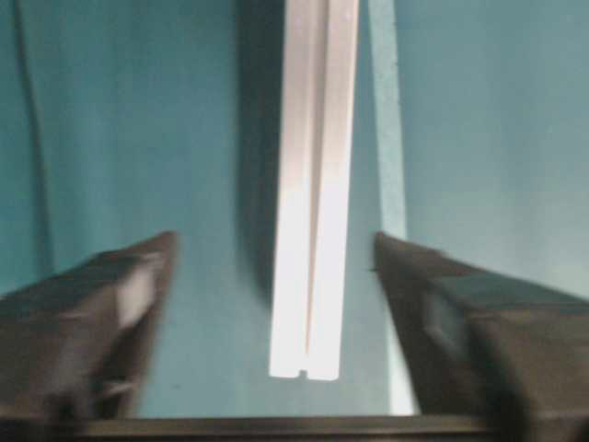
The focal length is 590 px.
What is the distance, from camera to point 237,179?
313mm

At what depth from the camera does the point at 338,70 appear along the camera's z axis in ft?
0.860

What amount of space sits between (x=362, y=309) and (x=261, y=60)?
14.3 cm

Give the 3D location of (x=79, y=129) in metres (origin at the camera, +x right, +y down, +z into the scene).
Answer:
(-0.110, -0.047, 0.315)

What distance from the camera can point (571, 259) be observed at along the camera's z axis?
0.307 meters

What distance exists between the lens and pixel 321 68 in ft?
0.867

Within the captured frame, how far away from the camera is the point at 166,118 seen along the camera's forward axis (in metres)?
0.311

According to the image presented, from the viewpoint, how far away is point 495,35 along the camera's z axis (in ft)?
0.964

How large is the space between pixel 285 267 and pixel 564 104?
0.164m

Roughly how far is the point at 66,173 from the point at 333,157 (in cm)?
15.0

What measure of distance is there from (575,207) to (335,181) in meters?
0.133

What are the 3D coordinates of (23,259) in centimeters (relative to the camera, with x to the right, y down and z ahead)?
(-14.6, 2.4, 32.8)

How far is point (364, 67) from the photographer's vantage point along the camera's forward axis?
0.300 metres

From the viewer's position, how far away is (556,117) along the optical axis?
0.297m

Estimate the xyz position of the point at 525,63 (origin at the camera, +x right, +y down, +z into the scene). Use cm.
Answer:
(12.2, -7.8, 29.5)

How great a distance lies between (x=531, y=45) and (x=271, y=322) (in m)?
0.198

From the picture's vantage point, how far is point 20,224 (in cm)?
32.5

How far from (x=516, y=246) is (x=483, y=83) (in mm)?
87
